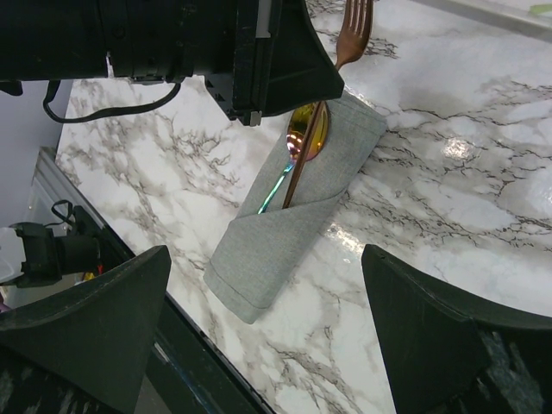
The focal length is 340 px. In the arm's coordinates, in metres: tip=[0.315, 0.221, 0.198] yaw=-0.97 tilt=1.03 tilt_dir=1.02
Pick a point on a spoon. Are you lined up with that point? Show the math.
Spoon: pixel (302, 116)
Going straight down, the gripper lands at: (387, 234)
Offset right in the image ≈ -0.061 m
Offset up in the image ≈ 0.106 m
Image right, in the arm's axes = (cos(yaw), sin(yaw)) = (cos(-0.97), sin(-0.97)) = (0.565, -0.825)
Image up, in the arm's axes = (-sin(yaw), cos(yaw)) = (0.825, 0.565)
Move = offset right × image right + offset up × image up = -0.061 × (0.565, -0.825) + 0.106 × (0.825, 0.565) = (0.053, 0.110) m
New position = tip + move = (0.315, 0.221) + (0.053, 0.110) = (0.368, 0.331) m
Length of the move = √(0.053² + 0.110²) = 0.122 m
Lined up (within 0.02 m)? 0.122 ≥ 0.02, so no
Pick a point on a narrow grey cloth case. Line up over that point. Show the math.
Narrow grey cloth case: pixel (257, 254)
Going straight down, the gripper lands at: (387, 234)
Offset right in the image ≈ -0.127 m
Offset up in the image ≈ -0.021 m
Image right, in the arm's axes = (cos(yaw), sin(yaw)) = (cos(-0.97), sin(-0.97)) = (0.565, -0.825)
Image up, in the arm's axes = (-sin(yaw), cos(yaw)) = (0.825, 0.565)
Move = offset right × image right + offset up × image up = -0.127 × (0.565, -0.825) + (-0.021) × (0.825, 0.565) = (-0.089, 0.093) m
New position = tip + move = (0.315, 0.221) + (-0.089, 0.093) = (0.226, 0.314) m
Length of the move = √((-0.089)² + 0.093²) = 0.129 m
Lined up before moving (within 0.02 m)? 0.129 ≥ 0.02, so no
